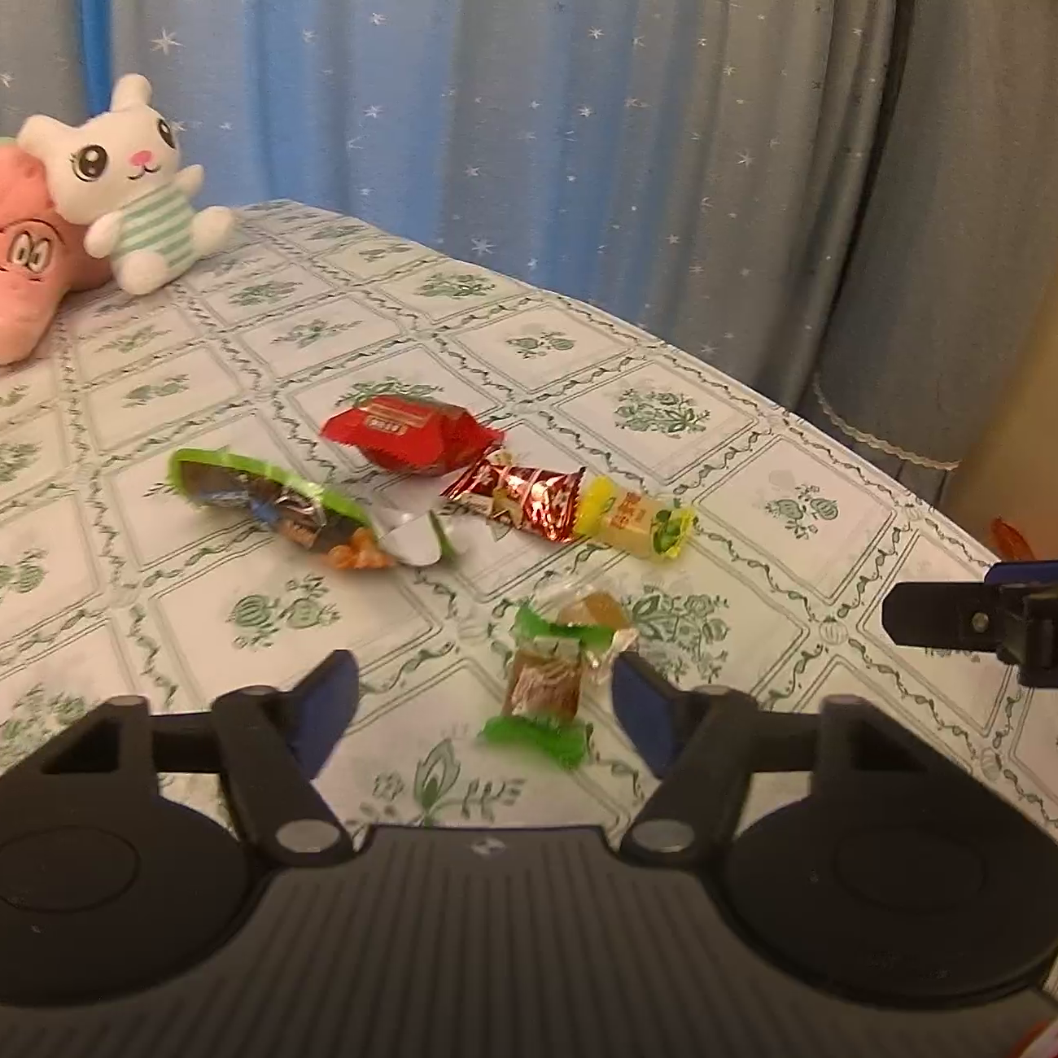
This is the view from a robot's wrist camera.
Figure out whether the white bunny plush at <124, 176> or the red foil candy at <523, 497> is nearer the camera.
Closer: the red foil candy
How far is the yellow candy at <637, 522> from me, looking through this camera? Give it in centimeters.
The yellow candy at <637, 522> sits about 22.2 cm away.
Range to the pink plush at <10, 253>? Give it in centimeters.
I'd estimate 32.1 cm.
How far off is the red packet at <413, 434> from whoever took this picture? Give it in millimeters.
Depth: 220 mm.
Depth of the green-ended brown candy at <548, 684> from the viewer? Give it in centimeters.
It's roughly 16.8 cm from the lens.
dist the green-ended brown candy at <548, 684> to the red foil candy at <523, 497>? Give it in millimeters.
Roughly 81 mm in a straight line.
